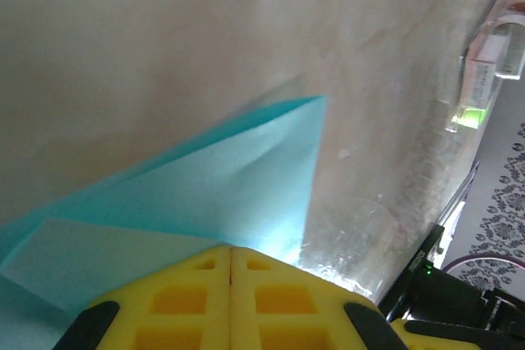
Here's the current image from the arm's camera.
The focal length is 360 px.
Operator: Aligning with the paper seen at (235, 185). Lateral correction? Vertical correction? Answer in centimeters.
Robot: 0.1 right and 1.8 up
Operator: From the fingertips, how far forward (along the gripper axis) is the paper seen at (235, 185)? Answer in centimeters.
Robot: 1.1
